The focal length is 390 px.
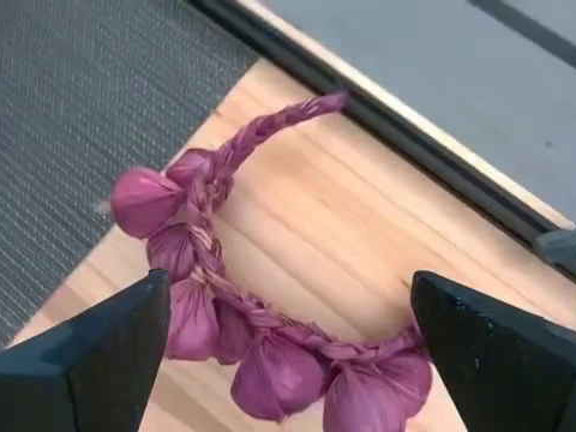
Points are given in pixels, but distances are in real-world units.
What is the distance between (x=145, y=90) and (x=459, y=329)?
31.8cm

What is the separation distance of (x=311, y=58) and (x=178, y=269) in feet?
0.68

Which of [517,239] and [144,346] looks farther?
[517,239]

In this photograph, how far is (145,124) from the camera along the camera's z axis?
0.32 metres

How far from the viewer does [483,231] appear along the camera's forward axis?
0.32 m

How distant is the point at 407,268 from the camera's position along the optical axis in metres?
0.31

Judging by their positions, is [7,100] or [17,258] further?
[7,100]

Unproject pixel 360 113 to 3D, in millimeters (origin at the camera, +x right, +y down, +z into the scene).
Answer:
(59, -85, 328)

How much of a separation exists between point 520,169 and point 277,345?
25.3 centimetres

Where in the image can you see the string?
(241, 324)

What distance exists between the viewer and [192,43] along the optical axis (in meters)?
0.34

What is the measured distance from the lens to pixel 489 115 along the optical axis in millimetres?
344

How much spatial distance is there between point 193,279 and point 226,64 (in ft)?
0.65

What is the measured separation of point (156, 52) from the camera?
0.34 metres

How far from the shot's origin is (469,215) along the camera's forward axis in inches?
12.75

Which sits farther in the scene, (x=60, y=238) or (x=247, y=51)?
(x=247, y=51)

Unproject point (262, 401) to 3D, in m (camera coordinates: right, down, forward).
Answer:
(-0.014, 0.101, 0.210)

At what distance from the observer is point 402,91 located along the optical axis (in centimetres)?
34.2
